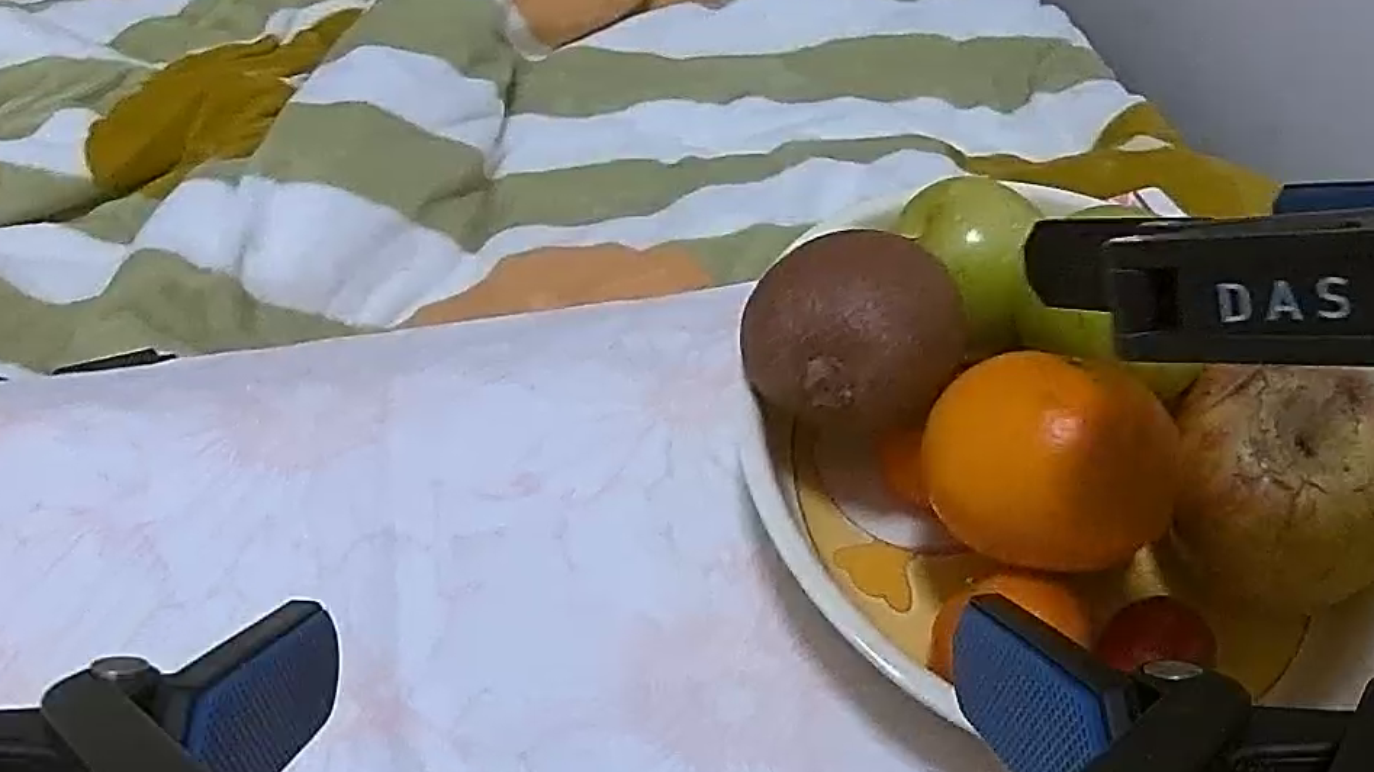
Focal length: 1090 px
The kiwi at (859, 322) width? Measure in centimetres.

5.4 cm wide.

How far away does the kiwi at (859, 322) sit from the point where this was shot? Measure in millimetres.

Depth: 245 mm.

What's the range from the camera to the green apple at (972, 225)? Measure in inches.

Its depth is about 11.3 in.

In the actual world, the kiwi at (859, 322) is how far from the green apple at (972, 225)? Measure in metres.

Somewhere around 0.066 m.

